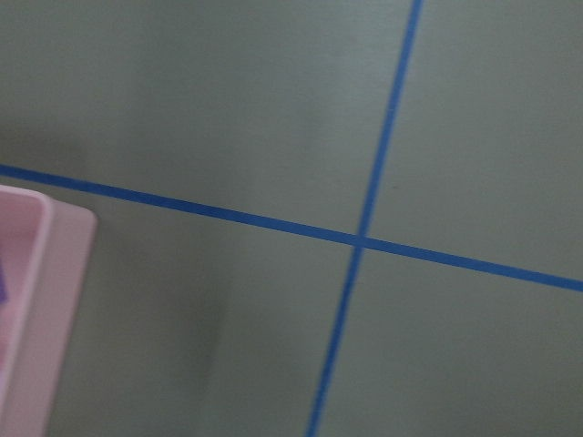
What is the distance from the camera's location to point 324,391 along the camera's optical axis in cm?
39.2

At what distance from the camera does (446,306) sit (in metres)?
0.400

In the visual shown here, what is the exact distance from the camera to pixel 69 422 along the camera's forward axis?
379 millimetres

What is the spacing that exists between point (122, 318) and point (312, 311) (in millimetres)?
175

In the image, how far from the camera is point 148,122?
1.293 feet

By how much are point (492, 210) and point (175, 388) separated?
34.3 cm

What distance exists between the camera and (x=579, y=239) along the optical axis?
408 millimetres

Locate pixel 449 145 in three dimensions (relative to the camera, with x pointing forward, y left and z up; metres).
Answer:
(0.405, -0.152, 0.069)

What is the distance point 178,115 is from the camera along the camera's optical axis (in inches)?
15.58

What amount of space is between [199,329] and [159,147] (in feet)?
0.571

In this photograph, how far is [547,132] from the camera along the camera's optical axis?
40.9 cm

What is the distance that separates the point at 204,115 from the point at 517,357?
1.241ft

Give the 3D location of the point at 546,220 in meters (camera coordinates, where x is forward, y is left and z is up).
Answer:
(0.407, -0.247, -0.004)

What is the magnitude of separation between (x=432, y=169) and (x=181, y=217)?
242 millimetres

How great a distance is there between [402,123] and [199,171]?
19.8 centimetres

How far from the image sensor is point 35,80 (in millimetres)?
391

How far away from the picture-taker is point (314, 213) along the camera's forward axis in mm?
398

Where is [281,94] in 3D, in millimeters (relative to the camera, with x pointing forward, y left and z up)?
(400, 10, 117)
